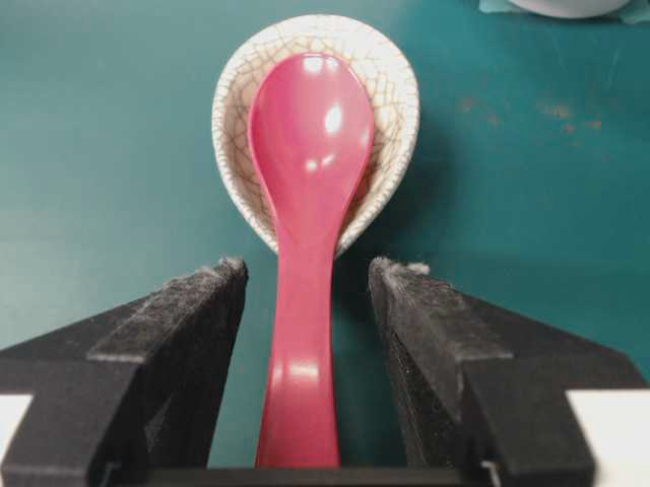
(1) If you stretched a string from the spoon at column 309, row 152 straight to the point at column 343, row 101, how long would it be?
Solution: 0.019 m
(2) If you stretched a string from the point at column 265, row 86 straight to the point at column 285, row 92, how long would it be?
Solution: 0.006 m
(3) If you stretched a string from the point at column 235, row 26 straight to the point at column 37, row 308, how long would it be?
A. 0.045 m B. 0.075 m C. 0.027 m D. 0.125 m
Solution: D
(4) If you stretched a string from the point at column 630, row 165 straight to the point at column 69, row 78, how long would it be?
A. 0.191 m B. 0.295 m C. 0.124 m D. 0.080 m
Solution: A
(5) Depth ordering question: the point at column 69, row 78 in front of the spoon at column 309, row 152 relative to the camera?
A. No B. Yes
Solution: A
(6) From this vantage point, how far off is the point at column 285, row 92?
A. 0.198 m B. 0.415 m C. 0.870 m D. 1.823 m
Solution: A
